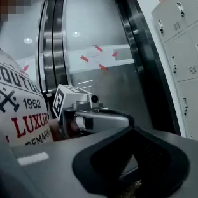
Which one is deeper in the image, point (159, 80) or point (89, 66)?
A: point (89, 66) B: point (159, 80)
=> A
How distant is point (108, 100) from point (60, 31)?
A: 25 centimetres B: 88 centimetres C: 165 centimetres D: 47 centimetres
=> B
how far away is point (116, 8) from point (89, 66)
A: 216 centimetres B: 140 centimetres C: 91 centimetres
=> C
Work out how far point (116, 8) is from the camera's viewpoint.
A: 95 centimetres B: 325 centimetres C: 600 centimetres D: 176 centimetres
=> A
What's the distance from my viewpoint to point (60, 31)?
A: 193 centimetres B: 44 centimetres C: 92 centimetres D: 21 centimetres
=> C
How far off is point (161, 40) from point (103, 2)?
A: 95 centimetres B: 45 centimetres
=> A
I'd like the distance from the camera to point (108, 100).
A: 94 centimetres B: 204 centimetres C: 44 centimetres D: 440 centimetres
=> A
